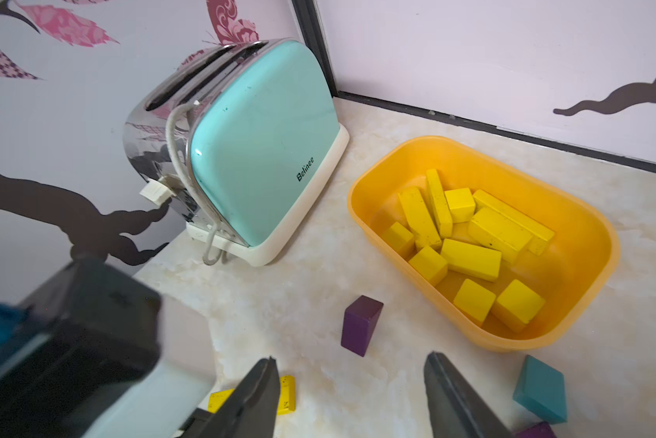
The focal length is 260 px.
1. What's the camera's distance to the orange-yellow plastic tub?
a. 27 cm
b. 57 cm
a
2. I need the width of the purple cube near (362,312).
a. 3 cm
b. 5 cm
a
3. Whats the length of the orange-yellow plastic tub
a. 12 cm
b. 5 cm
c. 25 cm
c
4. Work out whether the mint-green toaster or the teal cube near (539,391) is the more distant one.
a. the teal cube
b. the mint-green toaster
b
